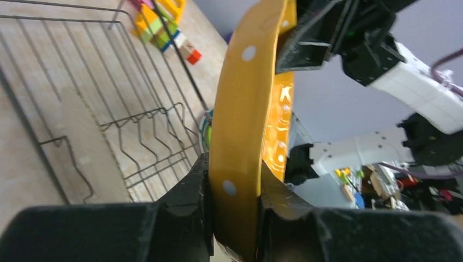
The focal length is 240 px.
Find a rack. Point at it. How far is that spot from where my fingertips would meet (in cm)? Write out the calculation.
Where the fingertips would meet: pixel (235, 161), depth: about 14.9 cm
Rack: pixel (71, 48), depth: about 40.9 cm
Forward = object depth - fingertip depth = 40.9 - 14.9 = 26.0 cm
Right of the fingertips: about -28.7 cm
Down from the fingertips: about -16.3 cm
Straight-line distance = sqrt(forward^2 + right^2 + down^2) = sqrt(26.0^2 + (-28.7)^2 + (-16.3)^2) = 42.0 cm
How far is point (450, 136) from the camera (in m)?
0.39
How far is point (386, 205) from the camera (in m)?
1.30
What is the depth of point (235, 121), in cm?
9.4
